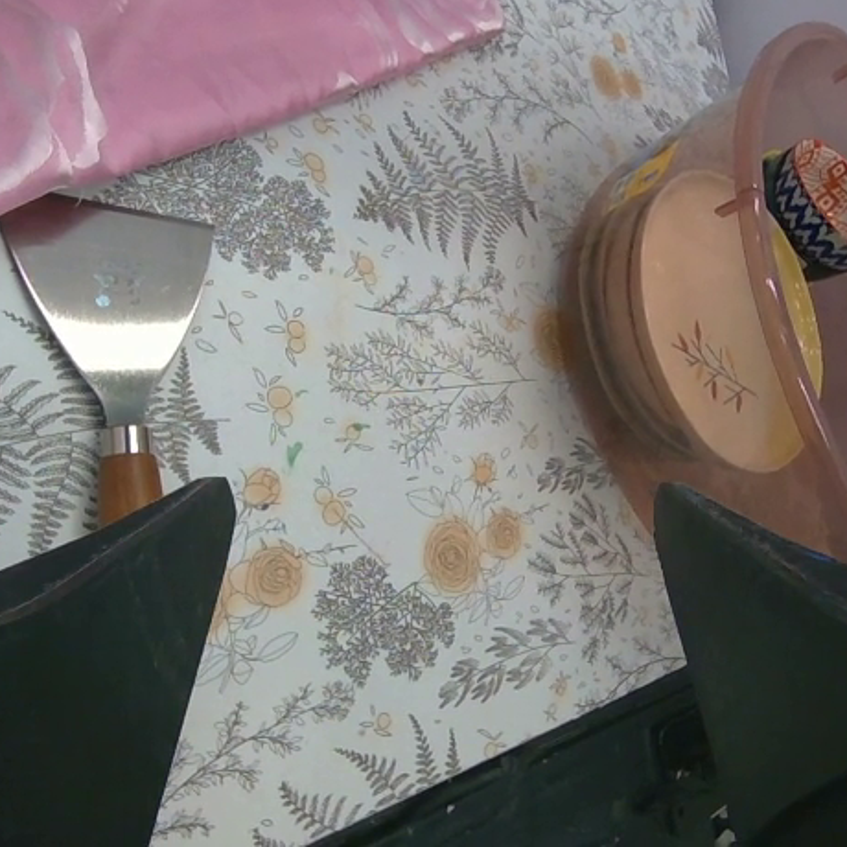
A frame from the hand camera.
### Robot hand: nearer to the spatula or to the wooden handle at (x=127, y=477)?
the wooden handle

